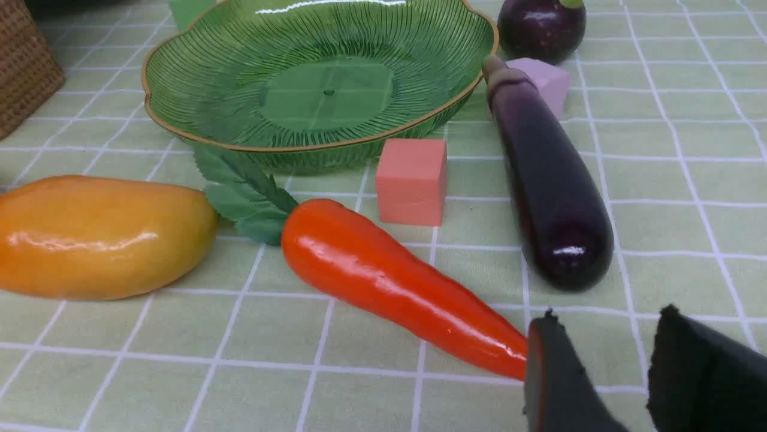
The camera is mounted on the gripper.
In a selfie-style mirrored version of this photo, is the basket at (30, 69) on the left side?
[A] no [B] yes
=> A
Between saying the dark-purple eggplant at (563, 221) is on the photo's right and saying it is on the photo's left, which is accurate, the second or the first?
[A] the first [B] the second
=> A
